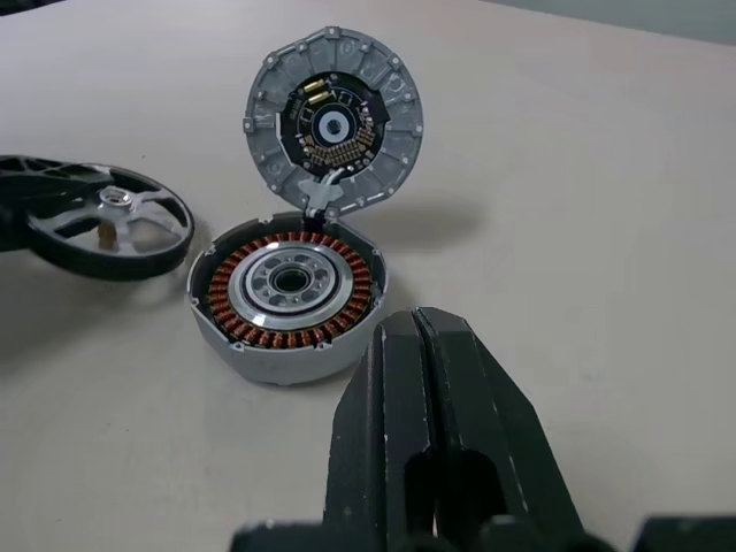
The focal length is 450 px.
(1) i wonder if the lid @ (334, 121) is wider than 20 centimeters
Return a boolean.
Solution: false
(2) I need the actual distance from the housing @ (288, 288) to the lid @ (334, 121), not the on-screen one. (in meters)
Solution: 0.089 meters
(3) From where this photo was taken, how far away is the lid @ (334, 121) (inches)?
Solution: 9.1 inches
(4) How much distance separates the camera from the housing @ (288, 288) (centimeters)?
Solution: 21.1 centimeters
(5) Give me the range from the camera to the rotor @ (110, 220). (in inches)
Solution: 9.2 inches
